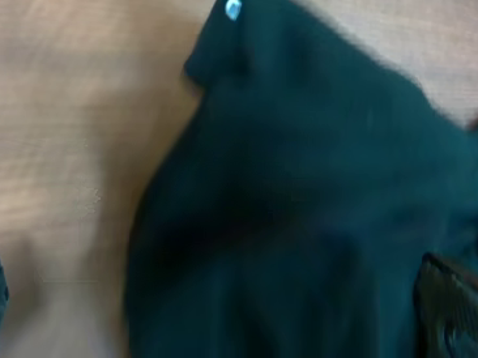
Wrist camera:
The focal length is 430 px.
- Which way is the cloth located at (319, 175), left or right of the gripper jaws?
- right
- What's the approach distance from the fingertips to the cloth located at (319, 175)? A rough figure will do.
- around 5 centimetres
